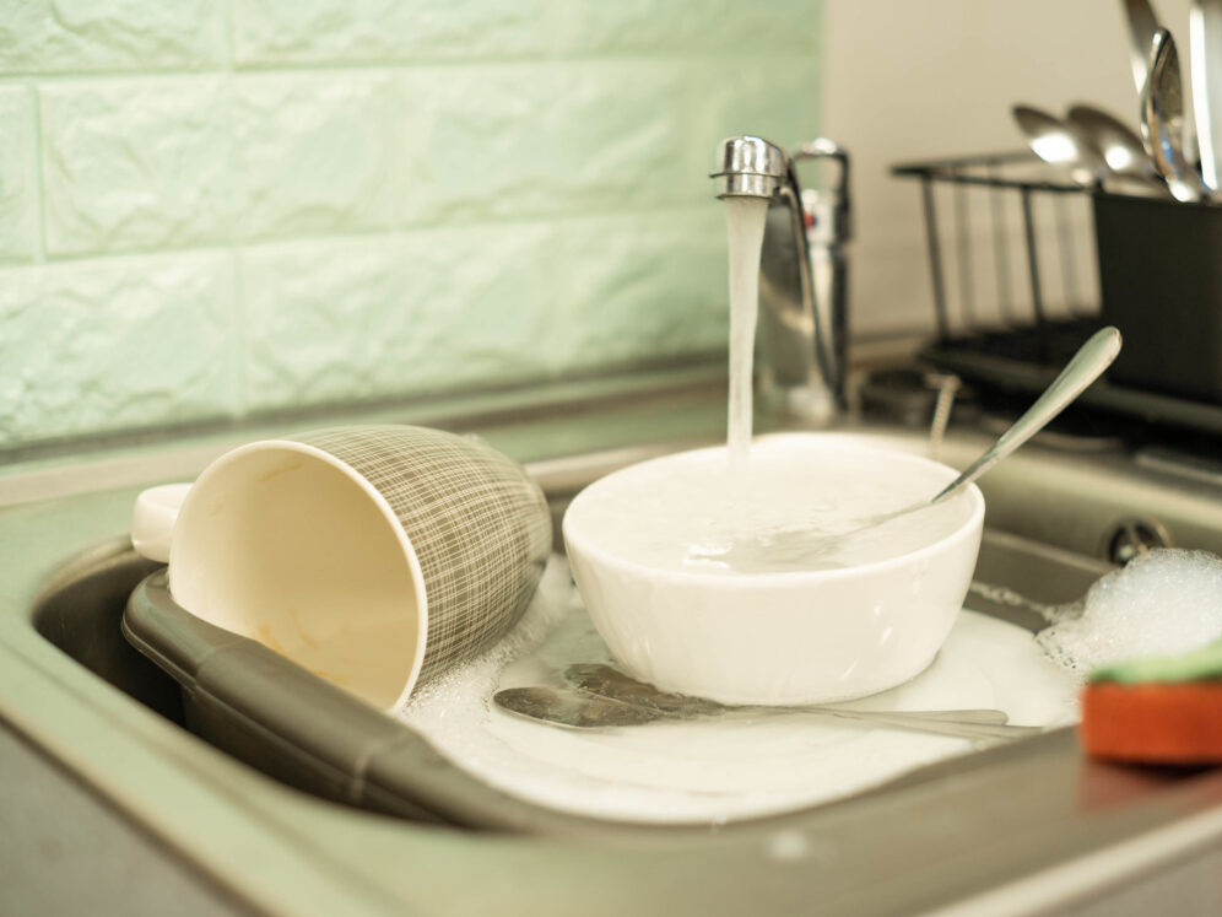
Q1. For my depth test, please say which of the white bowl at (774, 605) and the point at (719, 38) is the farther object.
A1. The point at (719, 38)

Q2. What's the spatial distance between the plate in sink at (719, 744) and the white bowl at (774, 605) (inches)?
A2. 2.2 in

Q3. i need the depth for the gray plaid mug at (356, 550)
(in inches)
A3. 30.5 in

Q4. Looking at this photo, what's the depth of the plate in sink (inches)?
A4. 27.1 in

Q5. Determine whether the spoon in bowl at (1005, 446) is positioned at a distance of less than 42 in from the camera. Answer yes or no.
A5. Yes

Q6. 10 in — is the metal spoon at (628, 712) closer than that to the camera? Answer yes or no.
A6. No

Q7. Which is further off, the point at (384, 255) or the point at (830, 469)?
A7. The point at (384, 255)

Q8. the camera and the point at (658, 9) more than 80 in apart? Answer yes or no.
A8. No

